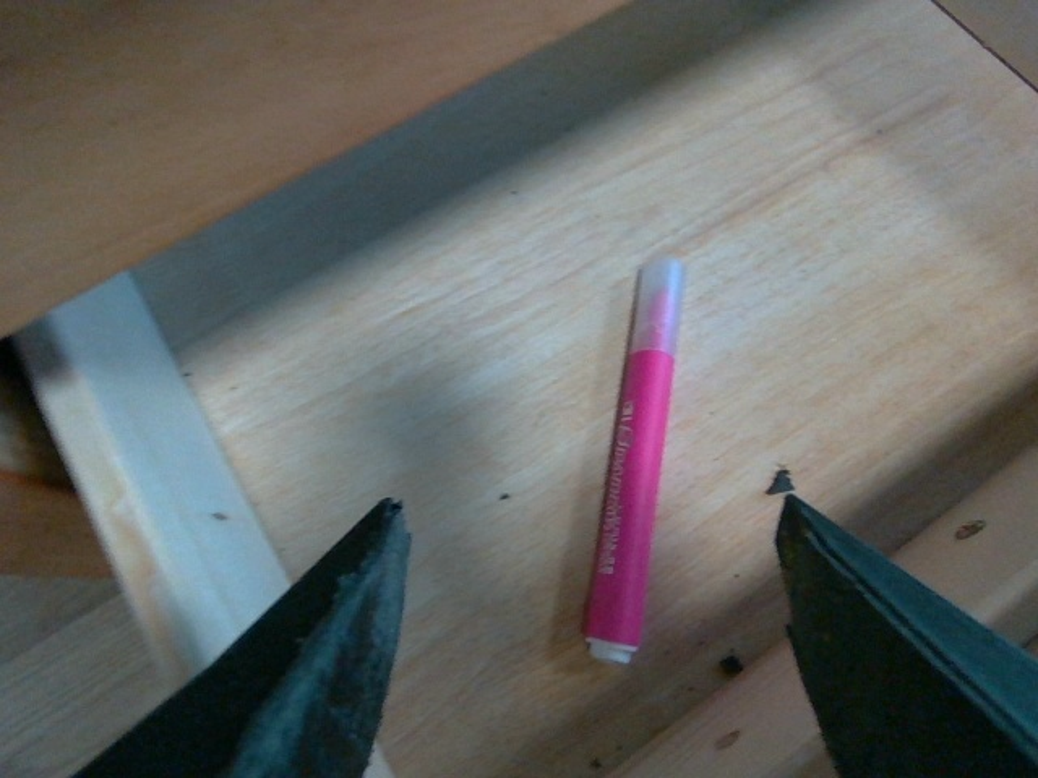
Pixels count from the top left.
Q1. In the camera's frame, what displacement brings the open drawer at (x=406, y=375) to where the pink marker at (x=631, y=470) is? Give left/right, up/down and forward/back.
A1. 2.9 inches to the right, 1.2 inches down, 0.8 inches back.

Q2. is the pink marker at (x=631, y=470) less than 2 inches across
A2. Yes.

